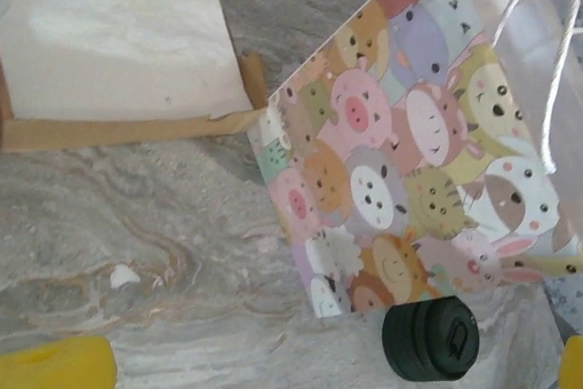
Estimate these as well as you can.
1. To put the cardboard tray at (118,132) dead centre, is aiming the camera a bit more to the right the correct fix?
No.
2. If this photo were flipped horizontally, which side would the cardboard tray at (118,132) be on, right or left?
Right.
